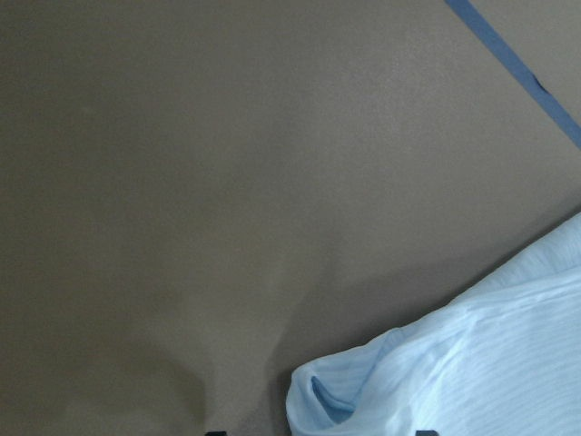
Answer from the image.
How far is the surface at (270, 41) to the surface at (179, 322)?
It comes to 11.4 centimeters.

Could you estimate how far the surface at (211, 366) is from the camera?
Maybe 16.5 centimeters.

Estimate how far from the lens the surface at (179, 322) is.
Close to 15.9 centimeters.

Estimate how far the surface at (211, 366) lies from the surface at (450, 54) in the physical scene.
It comes to 17.6 centimeters.

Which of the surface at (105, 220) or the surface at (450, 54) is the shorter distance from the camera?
The surface at (105, 220) is closer to the camera.

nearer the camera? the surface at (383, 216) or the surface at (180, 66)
That would be the surface at (180, 66).

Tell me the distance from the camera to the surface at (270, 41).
16.6 centimeters or so.

